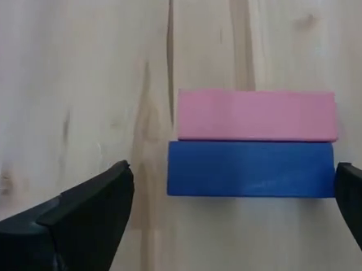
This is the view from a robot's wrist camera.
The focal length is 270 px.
To aim the arm at the pink block located at (256, 115), jog it 1.0 cm right and 1.9 cm up.
From the fingertips, the distance to the dark blue block located at (250, 168) comes to 1.1 cm.
Ignoring sideways offset, the pink block located at (256, 115) is ahead of the fingertips along the tool axis by 2.1 cm.
